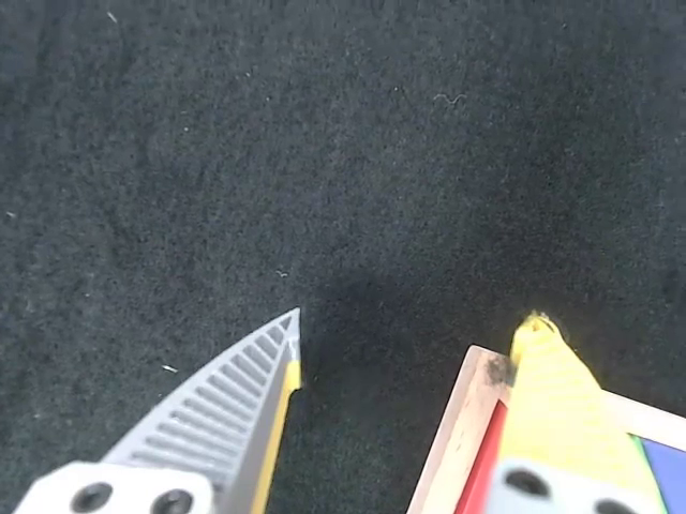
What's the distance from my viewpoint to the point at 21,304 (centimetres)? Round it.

13cm

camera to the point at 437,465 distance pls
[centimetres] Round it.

15cm

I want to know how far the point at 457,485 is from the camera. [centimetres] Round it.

15cm

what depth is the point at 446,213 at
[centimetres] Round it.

15cm

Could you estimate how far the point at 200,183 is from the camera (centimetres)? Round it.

14cm

